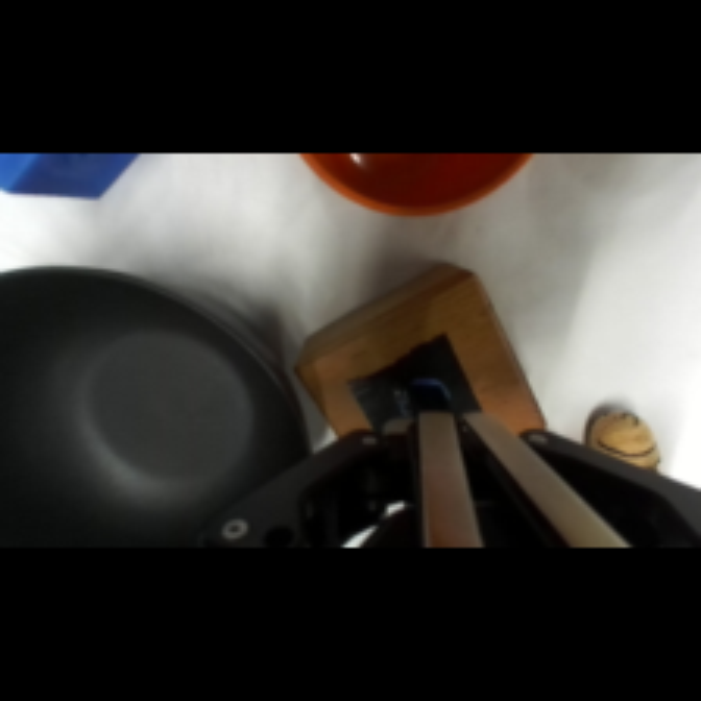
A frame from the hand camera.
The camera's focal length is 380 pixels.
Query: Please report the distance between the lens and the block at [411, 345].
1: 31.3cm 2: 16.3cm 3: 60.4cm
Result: 2
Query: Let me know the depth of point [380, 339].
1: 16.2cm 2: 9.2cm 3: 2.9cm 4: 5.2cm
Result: 1
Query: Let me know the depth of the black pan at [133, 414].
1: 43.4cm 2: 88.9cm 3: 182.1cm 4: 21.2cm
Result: 4
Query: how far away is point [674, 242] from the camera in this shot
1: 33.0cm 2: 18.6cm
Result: 2
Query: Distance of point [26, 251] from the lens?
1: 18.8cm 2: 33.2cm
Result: 1
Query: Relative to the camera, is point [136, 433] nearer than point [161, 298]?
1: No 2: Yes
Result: 1
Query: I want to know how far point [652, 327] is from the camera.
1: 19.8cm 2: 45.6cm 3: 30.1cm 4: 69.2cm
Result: 1
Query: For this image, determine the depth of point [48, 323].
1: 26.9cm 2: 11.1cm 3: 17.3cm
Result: 3
